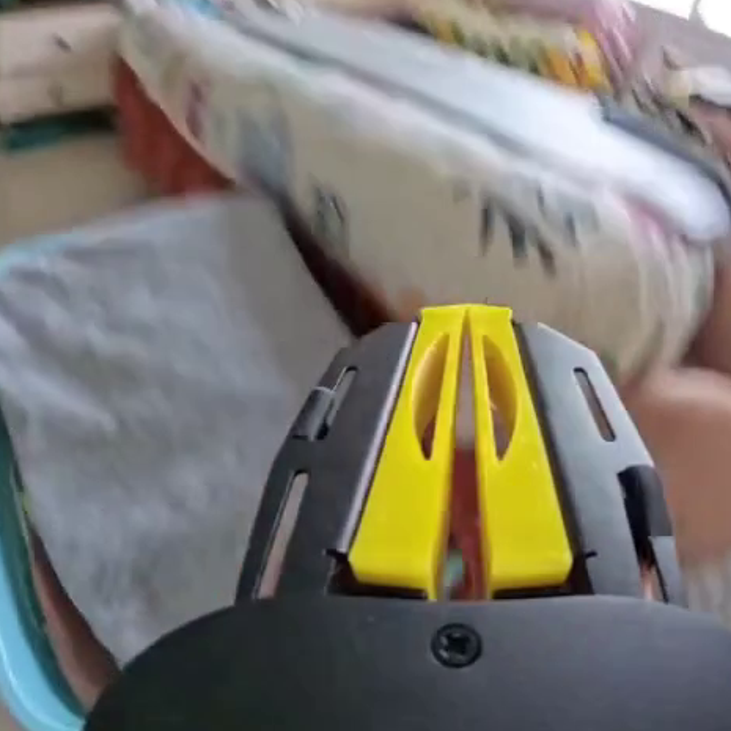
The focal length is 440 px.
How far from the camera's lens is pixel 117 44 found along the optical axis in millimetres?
1195

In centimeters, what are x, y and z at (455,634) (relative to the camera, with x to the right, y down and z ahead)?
(1.0, 3.6, 5.2)

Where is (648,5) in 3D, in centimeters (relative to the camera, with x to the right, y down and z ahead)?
(134.7, -181.0, 140.5)

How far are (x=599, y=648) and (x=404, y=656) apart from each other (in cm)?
2.4

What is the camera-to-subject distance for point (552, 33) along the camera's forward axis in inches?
53.72

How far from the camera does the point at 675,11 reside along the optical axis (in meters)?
1.335

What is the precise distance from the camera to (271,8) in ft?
4.821

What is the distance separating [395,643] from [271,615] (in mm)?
18

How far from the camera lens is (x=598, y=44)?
1.433 meters

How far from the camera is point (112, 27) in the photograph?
1.209 m

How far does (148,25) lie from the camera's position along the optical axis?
1.008m

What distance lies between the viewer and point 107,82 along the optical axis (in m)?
1.358

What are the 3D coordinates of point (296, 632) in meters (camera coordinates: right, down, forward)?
(-0.011, 0.036, 0.055)

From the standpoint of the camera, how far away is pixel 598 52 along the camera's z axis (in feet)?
4.770
